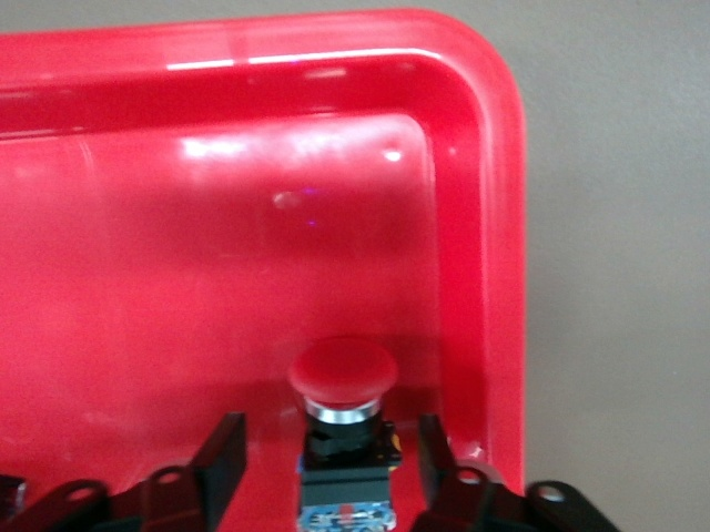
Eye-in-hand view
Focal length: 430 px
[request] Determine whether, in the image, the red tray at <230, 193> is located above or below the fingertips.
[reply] above
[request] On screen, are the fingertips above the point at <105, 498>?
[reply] yes
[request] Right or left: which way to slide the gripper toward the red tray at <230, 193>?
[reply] left
